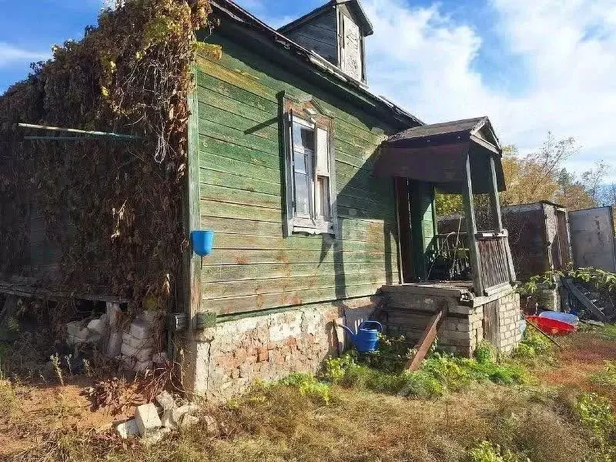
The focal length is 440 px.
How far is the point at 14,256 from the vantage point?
7094 millimetres

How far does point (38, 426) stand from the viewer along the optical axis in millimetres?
3723

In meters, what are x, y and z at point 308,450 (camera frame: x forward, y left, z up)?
(4.00, 0.00, -1.99)

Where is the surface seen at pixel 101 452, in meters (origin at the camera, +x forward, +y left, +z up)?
(3.64, 1.70, -1.82)

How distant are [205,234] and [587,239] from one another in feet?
49.0

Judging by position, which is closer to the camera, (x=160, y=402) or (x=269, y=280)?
(x=160, y=402)

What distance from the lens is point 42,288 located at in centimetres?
612

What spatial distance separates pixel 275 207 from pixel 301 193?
0.73m

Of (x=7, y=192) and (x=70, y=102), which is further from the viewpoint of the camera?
(x=7, y=192)

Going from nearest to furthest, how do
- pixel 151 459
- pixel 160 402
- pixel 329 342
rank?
pixel 151 459, pixel 160 402, pixel 329 342

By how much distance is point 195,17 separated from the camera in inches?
193

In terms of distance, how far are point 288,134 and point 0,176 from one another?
4895 mm

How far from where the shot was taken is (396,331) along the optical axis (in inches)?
315

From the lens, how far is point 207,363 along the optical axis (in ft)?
15.8

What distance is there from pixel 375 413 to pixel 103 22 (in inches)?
216

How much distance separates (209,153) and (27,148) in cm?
356

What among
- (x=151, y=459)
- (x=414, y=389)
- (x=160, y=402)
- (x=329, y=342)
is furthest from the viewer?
(x=329, y=342)

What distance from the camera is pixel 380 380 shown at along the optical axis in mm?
6008

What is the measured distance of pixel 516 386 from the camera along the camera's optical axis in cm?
622

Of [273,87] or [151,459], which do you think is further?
[273,87]

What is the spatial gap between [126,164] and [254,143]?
5.27 ft

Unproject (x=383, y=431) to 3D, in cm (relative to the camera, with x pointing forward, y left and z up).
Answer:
(449, -76, -204)

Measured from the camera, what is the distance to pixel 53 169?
611 cm
